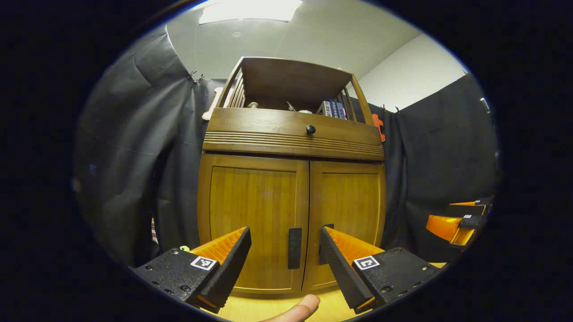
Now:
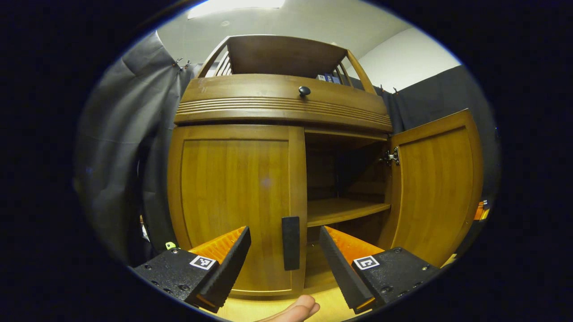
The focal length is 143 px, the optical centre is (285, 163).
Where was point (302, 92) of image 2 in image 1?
[309, 130]
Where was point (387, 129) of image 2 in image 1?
[380, 158]
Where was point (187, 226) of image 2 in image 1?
[212, 234]
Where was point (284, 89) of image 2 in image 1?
[294, 126]
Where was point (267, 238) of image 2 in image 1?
[276, 244]
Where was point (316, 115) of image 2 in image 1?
[319, 150]
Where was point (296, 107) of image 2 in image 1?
[303, 143]
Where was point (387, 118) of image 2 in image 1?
[381, 148]
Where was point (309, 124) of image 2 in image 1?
[313, 158]
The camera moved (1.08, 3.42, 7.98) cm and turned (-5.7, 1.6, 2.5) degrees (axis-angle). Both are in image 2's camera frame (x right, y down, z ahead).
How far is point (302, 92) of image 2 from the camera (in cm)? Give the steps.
Same point in image 1: (309, 130)
Lens distortion: too large to triangulate
Depth ≈ 25.2 cm
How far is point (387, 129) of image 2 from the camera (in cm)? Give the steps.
Same point in image 1: (380, 158)
Lens distortion: too large to triangulate
Depth ≈ 29.5 cm
